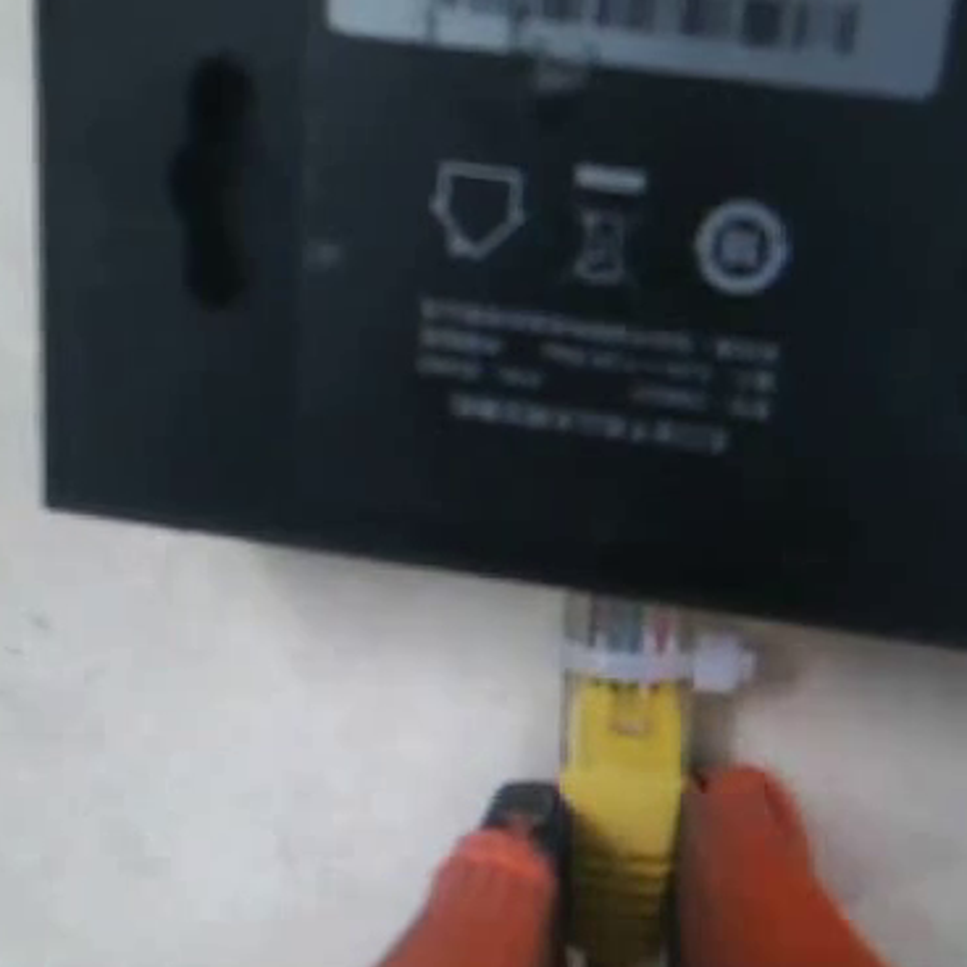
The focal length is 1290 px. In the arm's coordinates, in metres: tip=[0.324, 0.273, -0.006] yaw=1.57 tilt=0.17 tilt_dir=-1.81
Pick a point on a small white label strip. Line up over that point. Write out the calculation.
Small white label strip: pixel (792, 19)
Where the gripper would land: (629, 874)
Offset right in the image ≈ 0.011 m
Offset up in the image ≈ 0.073 m
Image right, in the arm's axes = (cos(yaw), sin(yaw)) = (cos(1.57), sin(1.57)) = (0.001, 1.000)
Image up, in the arm's axes = (-sin(yaw), cos(yaw)) = (-1.000, 0.001)
Move = offset right * image right + offset up * image up = 0.011 * (0.001, 1.000) + 0.073 * (-1.000, 0.001) = (-0.073, 0.011) m
New position = tip + move = (0.324, 0.273) + (-0.073, 0.011) = (0.251, 0.284) m
Length of the move = sqrt((-0.073)^2 + 0.011^2) = 0.074 m
Lined up to begin with (within 0.02 m)? 0.074 >= 0.02, so no
